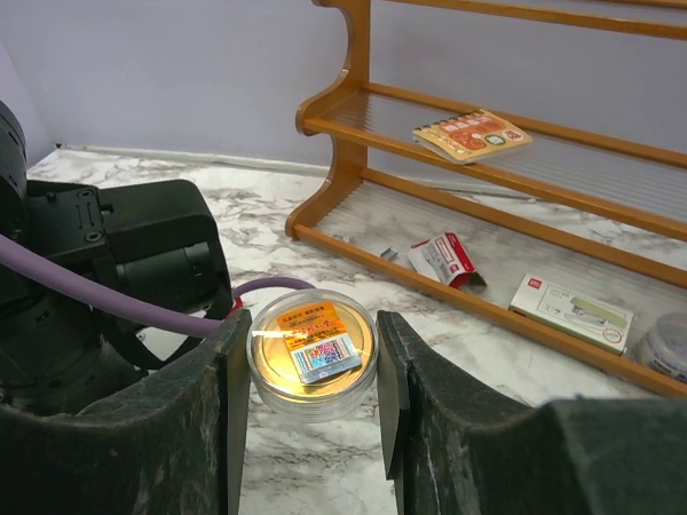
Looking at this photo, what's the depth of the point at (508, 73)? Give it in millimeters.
599 mm.

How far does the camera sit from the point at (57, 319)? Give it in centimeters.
20.3 cm.

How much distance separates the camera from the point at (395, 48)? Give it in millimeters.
615 mm.

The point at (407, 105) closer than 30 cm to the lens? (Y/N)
N.

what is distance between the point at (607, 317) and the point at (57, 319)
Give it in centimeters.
47.3 cm.

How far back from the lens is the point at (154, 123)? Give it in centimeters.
79.2 cm.

